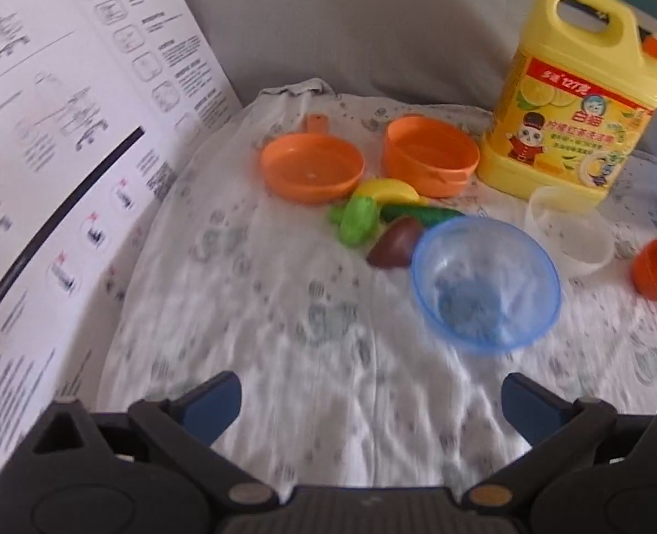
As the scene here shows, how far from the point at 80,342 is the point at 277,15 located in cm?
44.0

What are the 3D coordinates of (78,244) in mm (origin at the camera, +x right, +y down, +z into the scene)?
(-203, -19, 286)

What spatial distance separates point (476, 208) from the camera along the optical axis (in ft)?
1.168

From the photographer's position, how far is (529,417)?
0.360 ft

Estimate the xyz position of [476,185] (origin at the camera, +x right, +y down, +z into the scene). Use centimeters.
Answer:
(14.9, -8.4, 39.1)

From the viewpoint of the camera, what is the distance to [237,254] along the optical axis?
31.0cm

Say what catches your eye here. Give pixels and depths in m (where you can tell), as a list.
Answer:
- yellow detergent jug (578, 99): 0.291 m
- orange cup-like bowl (429, 156)
- white patterned cloth (311, 309): 0.283 m
- printed instruction sheet (25, 143)
- clear white bowl (572, 232)
- handle (317, 123): 0.414 m

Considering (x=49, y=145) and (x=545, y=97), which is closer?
(x=49, y=145)

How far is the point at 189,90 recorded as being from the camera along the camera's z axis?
0.446 meters

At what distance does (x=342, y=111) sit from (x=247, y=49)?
186 mm

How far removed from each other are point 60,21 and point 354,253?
1.206ft

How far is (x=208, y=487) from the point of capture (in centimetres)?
6.3

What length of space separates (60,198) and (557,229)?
451 millimetres

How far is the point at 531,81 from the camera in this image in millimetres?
300

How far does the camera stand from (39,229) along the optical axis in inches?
10.13

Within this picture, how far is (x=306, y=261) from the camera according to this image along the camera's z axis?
0.309m

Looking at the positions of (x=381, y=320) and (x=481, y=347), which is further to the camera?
(x=381, y=320)

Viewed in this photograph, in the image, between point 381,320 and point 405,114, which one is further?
point 405,114
